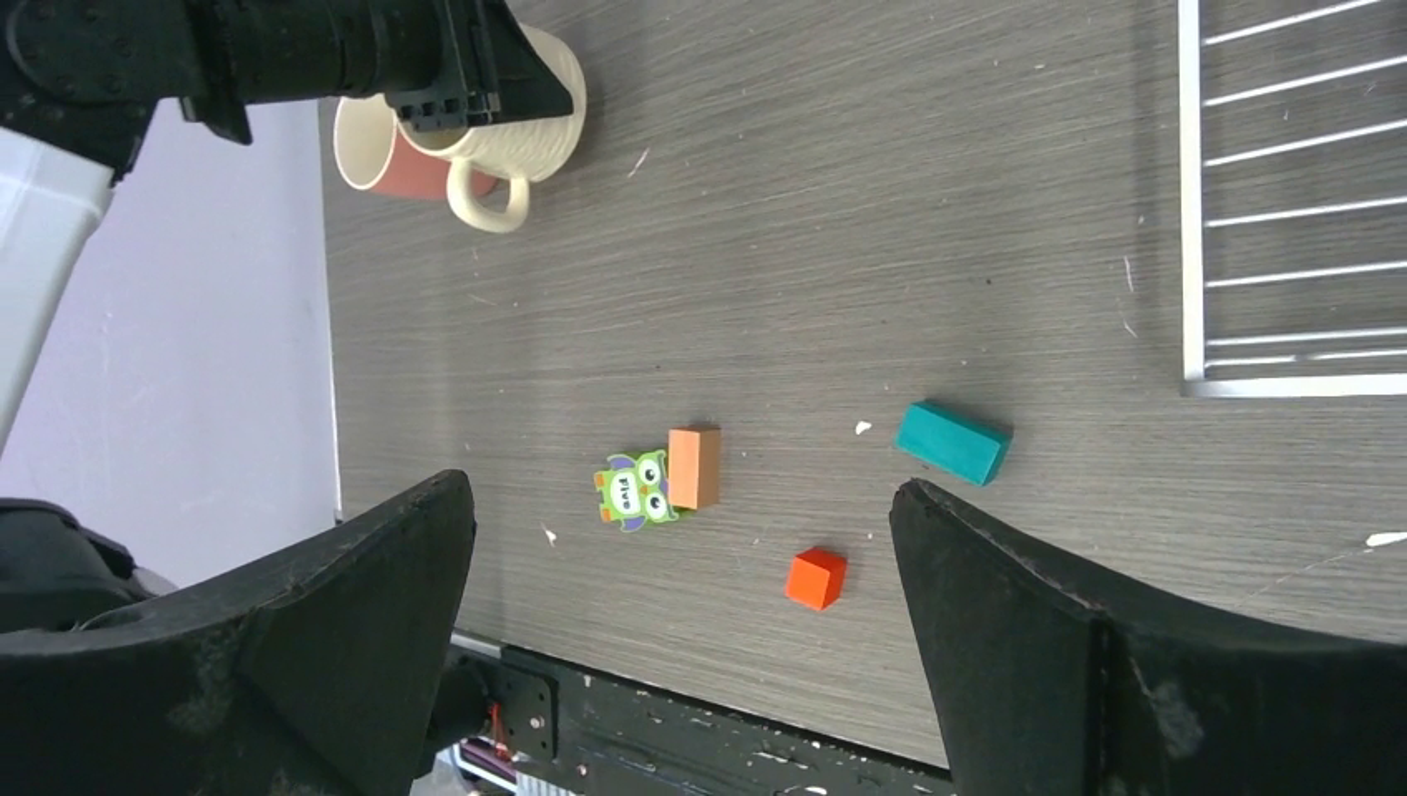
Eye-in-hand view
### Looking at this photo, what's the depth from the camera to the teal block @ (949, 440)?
36.3 cm

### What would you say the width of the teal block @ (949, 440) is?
2.9 cm

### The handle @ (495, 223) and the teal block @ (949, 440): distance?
31.9 cm

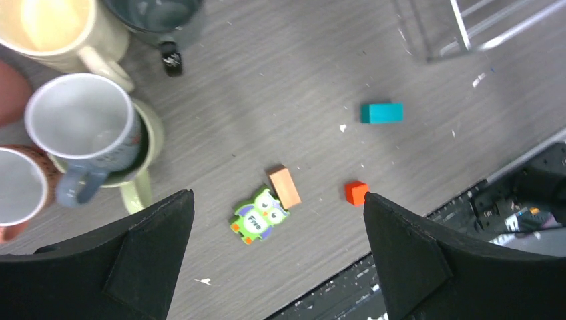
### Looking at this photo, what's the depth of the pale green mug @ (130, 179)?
26.6 cm

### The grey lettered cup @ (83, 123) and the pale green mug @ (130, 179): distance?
6.2 cm

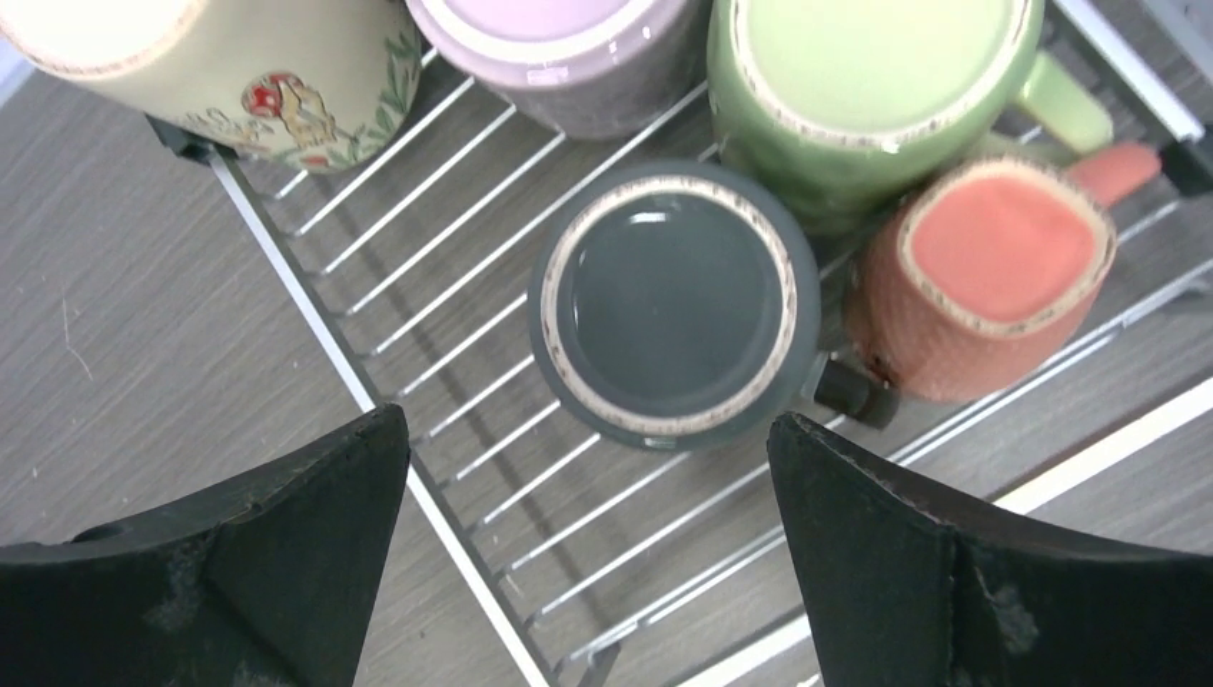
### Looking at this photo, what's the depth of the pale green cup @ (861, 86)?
15.4 cm

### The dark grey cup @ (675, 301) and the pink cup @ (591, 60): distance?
7.6 cm

